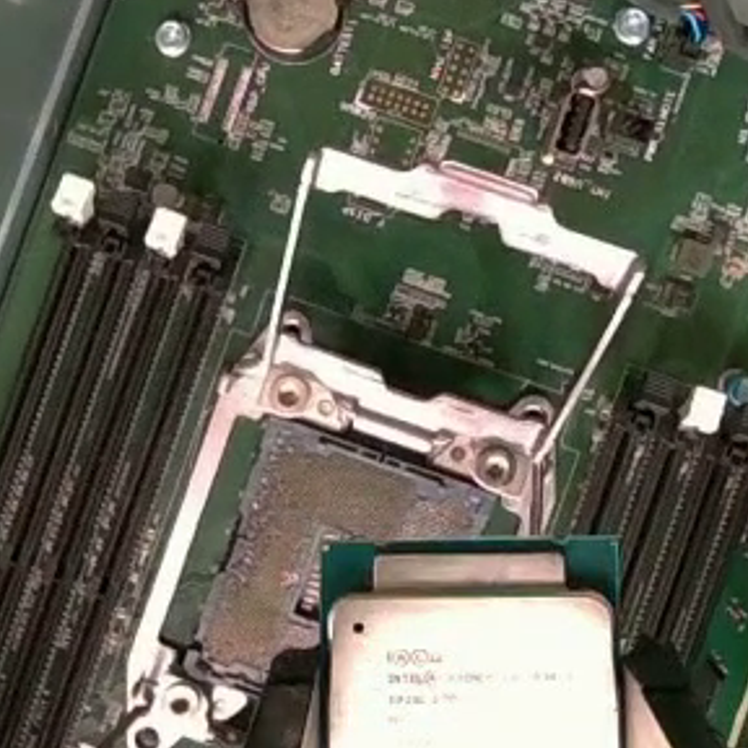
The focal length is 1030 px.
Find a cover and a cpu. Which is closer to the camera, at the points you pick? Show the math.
Cover: at (476, 193), depth ≈ 22.2 cm
Cpu: at (476, 715), depth ≈ 14.1 cm
Depths: 14.1 < 22.2
Closer to the camera: cpu
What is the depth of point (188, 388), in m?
0.223
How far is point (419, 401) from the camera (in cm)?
21.0
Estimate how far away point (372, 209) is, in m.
0.224
